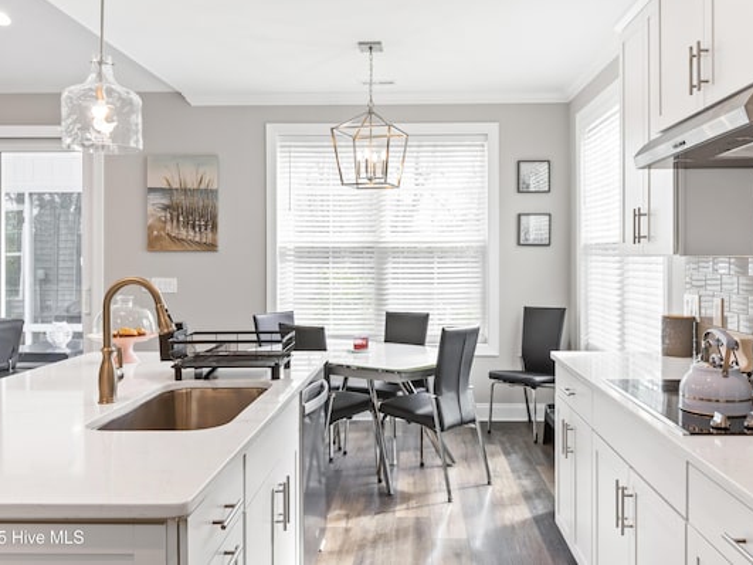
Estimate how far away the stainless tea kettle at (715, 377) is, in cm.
178.7
